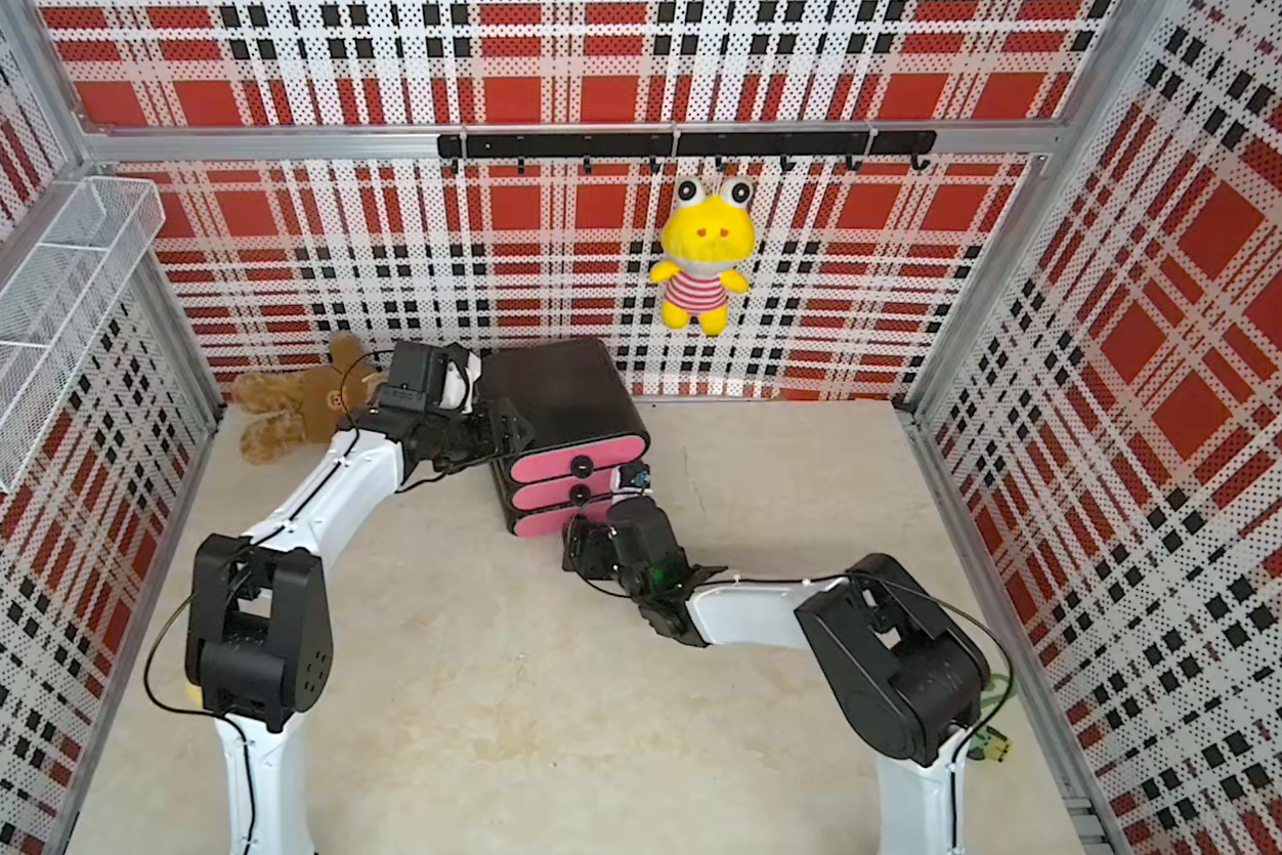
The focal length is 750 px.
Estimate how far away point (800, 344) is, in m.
1.21
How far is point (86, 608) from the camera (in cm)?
94.2
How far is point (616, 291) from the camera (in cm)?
113.4
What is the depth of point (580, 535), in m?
0.92
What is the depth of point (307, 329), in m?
1.19
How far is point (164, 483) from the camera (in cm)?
115.7
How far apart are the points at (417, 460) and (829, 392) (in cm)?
82.1
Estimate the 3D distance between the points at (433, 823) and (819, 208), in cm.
92.3
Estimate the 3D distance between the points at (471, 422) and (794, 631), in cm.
42.6
